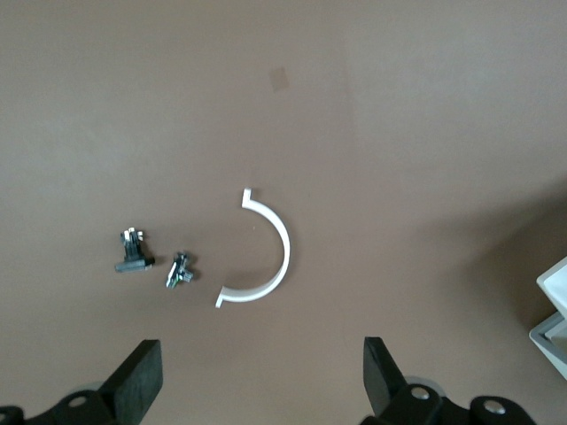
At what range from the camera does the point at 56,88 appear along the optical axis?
1.647 ft

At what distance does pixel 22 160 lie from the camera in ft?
1.725

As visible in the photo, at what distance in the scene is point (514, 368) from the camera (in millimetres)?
572

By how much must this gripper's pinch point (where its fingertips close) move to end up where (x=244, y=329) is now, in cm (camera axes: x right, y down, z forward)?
(-5.9, 12.8, 40.9)

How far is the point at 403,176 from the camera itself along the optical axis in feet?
1.680

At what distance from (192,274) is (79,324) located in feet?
0.737

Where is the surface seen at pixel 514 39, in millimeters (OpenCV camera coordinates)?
(313, -243, 468)

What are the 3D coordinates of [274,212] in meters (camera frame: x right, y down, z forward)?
(-0.019, -0.007, 0.530)

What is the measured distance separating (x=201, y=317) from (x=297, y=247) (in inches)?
7.91

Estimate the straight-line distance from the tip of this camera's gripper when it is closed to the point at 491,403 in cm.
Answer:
9.7

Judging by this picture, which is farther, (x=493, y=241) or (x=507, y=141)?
(x=493, y=241)

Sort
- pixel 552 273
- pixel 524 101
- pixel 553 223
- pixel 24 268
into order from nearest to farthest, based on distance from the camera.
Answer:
pixel 552 273 → pixel 524 101 → pixel 553 223 → pixel 24 268

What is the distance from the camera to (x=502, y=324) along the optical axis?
1.826 feet

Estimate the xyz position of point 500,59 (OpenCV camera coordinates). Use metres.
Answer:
(0.298, -0.218, 0.474)

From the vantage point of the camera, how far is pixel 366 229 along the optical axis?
531mm

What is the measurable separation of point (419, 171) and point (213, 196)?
312 millimetres

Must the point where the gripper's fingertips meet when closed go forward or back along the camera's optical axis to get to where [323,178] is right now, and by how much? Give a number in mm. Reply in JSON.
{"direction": "forward", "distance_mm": 352}

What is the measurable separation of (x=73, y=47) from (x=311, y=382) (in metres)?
0.643

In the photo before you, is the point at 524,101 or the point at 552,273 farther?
the point at 524,101

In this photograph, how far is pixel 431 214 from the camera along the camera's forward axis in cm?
52.3

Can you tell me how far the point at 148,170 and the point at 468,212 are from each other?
0.492 meters

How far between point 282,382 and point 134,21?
2.005ft

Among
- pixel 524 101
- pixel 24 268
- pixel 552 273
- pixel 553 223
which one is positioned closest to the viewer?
pixel 552 273

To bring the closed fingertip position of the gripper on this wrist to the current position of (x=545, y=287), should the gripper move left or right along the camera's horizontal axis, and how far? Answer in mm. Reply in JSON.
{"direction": "right", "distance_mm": 297}

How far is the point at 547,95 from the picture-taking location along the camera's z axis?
481 mm

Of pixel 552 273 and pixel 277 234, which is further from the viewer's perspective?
pixel 277 234

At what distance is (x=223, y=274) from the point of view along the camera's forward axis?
1.817ft
